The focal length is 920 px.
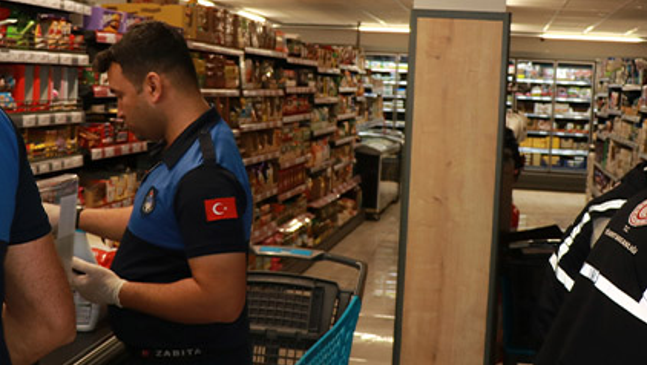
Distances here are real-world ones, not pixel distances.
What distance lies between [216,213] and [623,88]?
12138mm

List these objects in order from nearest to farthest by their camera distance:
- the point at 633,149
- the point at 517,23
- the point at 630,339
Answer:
the point at 630,339, the point at 633,149, the point at 517,23

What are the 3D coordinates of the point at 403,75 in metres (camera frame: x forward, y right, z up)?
(21.80, 1.87, 2.50)

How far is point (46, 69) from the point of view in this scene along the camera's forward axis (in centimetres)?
464

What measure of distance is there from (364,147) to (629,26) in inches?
312

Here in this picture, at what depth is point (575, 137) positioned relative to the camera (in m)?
20.4

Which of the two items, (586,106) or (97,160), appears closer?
(97,160)

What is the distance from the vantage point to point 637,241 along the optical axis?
2.74 meters

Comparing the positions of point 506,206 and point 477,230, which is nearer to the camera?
point 477,230

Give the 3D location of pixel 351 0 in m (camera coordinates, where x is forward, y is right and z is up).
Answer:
(15.70, 0.47, 3.09)

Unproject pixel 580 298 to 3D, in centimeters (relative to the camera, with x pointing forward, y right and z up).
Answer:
(293, 79, -36)

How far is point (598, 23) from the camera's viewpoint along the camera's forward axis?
1801cm

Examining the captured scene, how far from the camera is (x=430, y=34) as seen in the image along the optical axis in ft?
12.2

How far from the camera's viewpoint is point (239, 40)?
7.59 meters

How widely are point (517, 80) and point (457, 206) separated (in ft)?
57.7

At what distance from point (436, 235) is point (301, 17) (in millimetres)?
16145

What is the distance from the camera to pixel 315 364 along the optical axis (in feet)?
9.22

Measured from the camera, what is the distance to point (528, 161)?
20079 millimetres

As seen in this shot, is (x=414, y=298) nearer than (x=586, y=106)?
Yes

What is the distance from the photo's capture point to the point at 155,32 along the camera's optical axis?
8.12 ft

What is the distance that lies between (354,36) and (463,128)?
18.0m

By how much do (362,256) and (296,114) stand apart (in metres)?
1.69

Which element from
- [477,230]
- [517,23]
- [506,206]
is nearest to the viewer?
[477,230]
